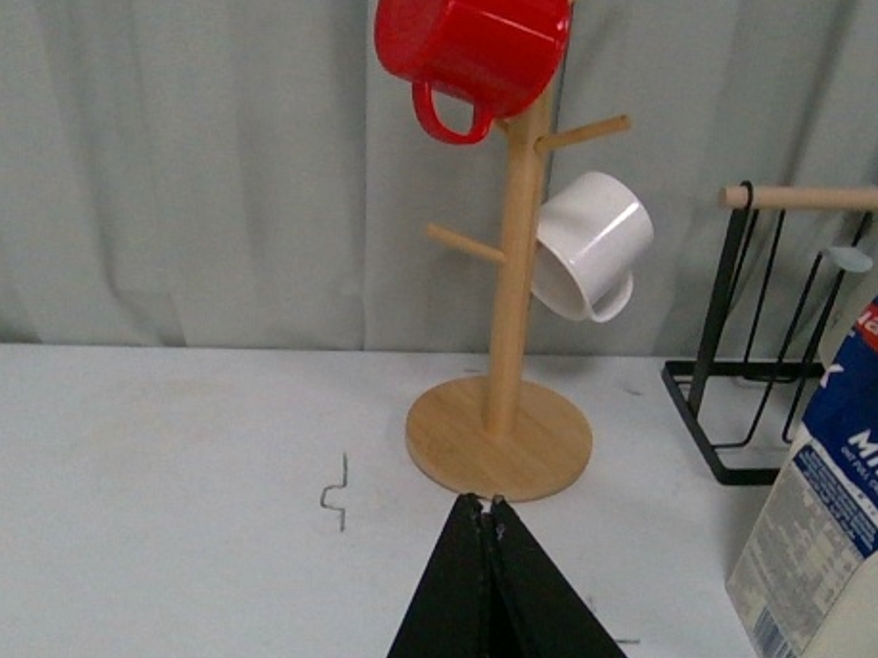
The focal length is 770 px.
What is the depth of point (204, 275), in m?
0.570
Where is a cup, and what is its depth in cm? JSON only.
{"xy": [470, 22], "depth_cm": 33.8}
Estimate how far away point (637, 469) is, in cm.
50.9
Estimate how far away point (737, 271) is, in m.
0.530
